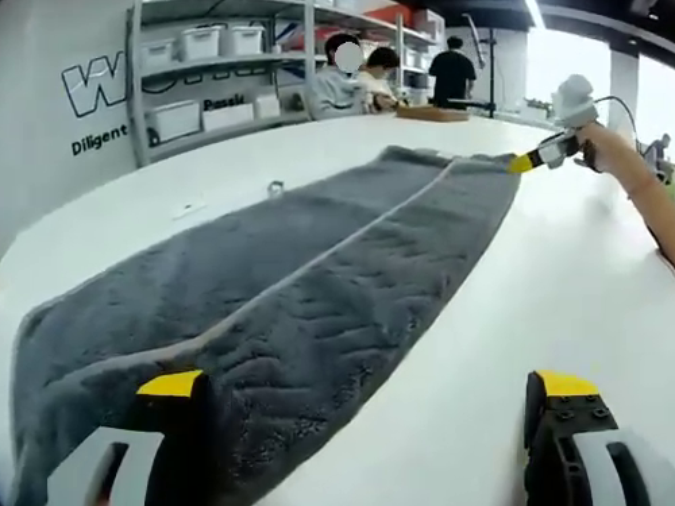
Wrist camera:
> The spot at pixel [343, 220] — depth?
I'd estimate 26.8 cm.
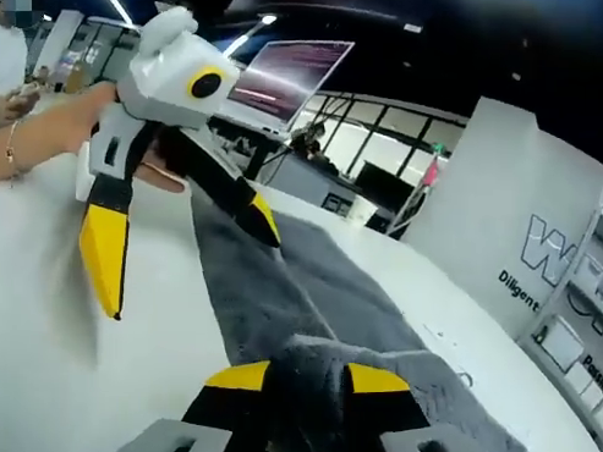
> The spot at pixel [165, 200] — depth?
I'd estimate 28.6 cm.
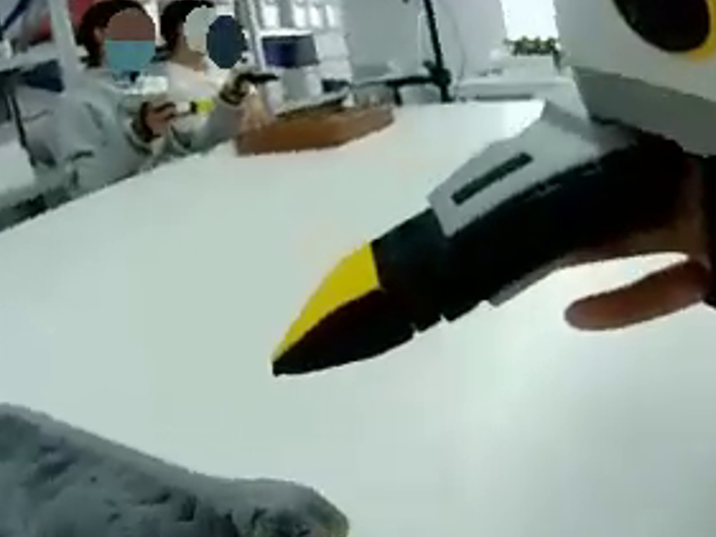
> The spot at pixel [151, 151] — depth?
I'd estimate 148.8 cm.
